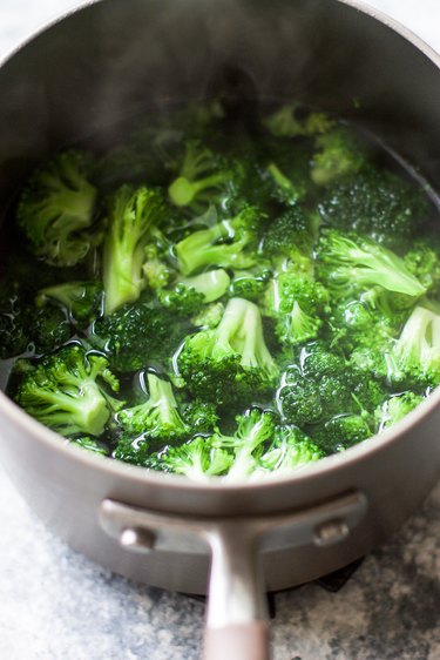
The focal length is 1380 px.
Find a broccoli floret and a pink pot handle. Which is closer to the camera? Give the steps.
Broccoli floret: pixel (128, 244), depth ≈ 66.7 cm
Pink pot handle: pixel (237, 642), depth ≈ 50.2 cm
Compare the depths: 50.2 < 66.7
Closer: pink pot handle
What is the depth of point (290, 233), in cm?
67.0
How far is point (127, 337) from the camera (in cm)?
64.4
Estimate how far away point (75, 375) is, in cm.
63.4
